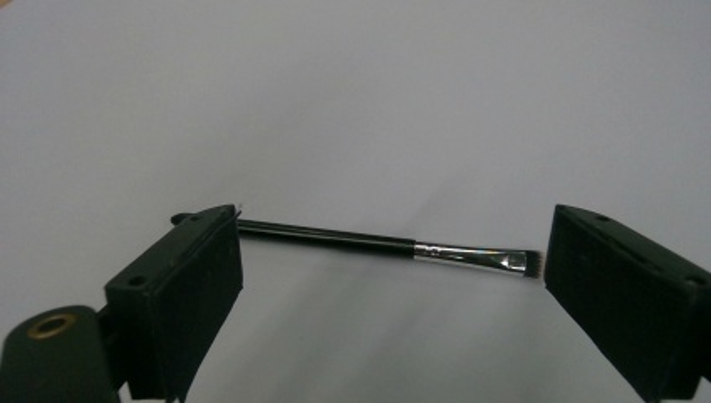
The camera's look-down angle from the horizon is 67°.
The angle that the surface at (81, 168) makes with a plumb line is 90°.
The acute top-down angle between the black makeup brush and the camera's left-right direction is 10°.
